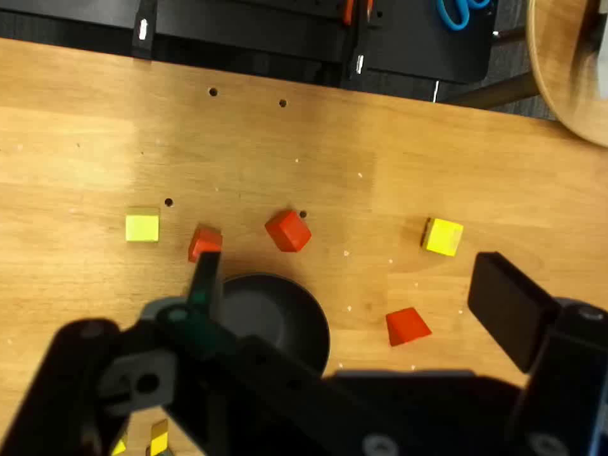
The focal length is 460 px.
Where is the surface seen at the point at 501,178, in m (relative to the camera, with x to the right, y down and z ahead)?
(0.257, -0.065, 0.631)

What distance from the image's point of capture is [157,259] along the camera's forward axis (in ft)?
1.703

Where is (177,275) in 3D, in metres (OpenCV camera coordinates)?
(-0.147, 0.055, 0.528)

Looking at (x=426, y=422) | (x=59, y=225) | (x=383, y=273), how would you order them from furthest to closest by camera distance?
(x=383, y=273)
(x=59, y=225)
(x=426, y=422)

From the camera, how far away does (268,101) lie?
533 millimetres

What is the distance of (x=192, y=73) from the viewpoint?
50.4 cm

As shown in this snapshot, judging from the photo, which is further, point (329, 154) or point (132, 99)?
point (329, 154)

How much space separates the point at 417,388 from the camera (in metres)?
0.094

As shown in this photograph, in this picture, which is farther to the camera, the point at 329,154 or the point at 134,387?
the point at 329,154

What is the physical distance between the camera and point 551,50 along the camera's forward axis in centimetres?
61.2

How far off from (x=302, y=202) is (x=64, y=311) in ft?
0.976

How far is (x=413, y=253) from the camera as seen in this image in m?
0.611

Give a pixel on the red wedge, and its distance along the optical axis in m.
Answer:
(406, 326), 0.600 m

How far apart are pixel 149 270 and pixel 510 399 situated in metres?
0.479

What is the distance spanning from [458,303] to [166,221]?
39.8cm

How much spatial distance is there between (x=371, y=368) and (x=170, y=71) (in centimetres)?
44.0

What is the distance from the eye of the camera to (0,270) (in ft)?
1.553

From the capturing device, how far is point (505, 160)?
0.630 meters
